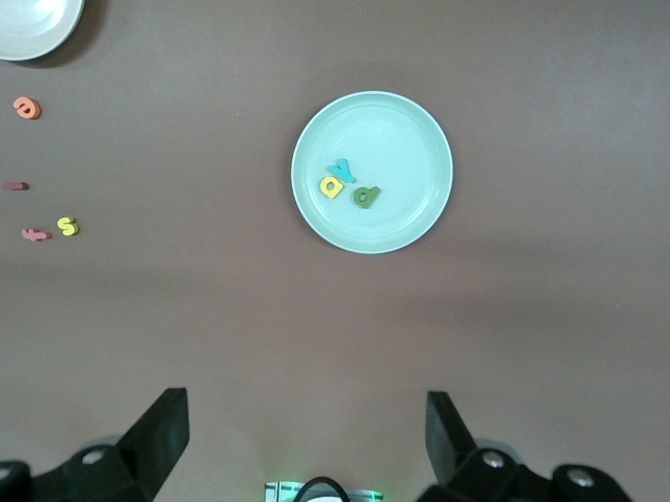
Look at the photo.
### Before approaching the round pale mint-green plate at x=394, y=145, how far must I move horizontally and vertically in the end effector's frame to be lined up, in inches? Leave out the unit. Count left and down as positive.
-3.3, -6.0

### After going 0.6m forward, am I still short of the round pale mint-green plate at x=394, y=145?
No

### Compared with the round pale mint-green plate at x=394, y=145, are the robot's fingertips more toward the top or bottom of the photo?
Bottom

